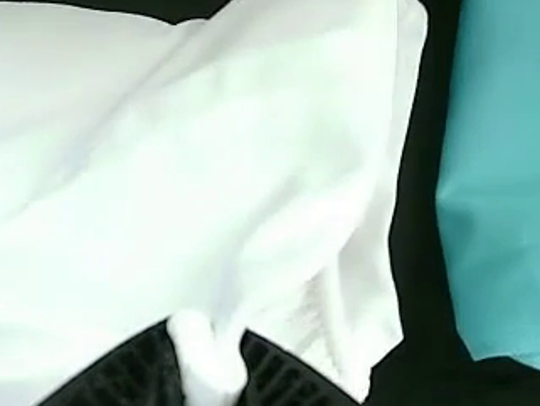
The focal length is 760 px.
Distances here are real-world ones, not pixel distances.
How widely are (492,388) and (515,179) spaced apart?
7.6 cm

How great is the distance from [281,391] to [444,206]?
0.488 ft

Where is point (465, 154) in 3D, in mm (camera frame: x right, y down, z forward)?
(62, -15, 246)

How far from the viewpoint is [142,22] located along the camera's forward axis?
255 mm

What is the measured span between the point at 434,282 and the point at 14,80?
0.503 ft

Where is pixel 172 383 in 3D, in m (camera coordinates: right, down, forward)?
(-0.015, 0.029, 0.120)

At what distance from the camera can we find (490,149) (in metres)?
0.244

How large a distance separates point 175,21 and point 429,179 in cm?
10.2

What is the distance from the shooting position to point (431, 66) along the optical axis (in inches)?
10.38

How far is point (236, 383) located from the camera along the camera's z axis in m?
0.120

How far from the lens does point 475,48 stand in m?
0.243

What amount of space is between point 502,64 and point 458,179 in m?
0.038

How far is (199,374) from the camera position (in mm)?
120

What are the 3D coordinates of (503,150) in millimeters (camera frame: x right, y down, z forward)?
(73, -16, 244)

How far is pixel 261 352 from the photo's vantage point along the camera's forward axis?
12.6cm

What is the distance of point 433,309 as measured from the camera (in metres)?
0.266

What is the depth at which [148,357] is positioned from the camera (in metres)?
0.122
